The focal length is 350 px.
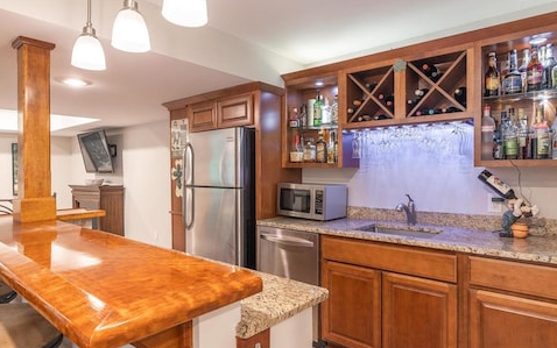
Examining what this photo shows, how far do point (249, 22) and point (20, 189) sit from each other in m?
1.78

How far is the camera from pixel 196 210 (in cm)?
334

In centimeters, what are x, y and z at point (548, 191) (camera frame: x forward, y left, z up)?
(221, -173, -11)

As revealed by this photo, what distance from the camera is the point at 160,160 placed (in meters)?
5.08

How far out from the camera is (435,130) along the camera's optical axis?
261 cm

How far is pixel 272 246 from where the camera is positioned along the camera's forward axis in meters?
2.78

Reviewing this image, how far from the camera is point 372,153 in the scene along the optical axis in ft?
9.76

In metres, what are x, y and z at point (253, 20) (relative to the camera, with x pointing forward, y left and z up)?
(2.54, 0.17, 1.09)

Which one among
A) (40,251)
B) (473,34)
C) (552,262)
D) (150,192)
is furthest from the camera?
(150,192)

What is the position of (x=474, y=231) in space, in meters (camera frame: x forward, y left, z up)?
(2.38, -1.35, -0.39)

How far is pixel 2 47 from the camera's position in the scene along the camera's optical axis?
2152 mm

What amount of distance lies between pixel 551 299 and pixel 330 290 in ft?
4.13

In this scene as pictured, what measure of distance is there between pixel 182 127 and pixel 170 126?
185mm

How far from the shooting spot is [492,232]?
2322 mm

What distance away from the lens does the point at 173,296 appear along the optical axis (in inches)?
25.1

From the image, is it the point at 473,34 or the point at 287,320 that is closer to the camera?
the point at 287,320

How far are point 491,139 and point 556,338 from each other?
3.83 feet

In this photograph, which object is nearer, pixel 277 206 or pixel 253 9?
pixel 253 9

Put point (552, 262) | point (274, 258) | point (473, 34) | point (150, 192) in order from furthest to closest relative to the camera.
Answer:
point (150, 192), point (274, 258), point (473, 34), point (552, 262)

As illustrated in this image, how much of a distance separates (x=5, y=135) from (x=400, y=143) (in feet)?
23.7

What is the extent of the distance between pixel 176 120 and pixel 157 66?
1474 mm

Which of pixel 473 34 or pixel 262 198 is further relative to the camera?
pixel 262 198

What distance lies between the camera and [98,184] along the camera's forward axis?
6.02m
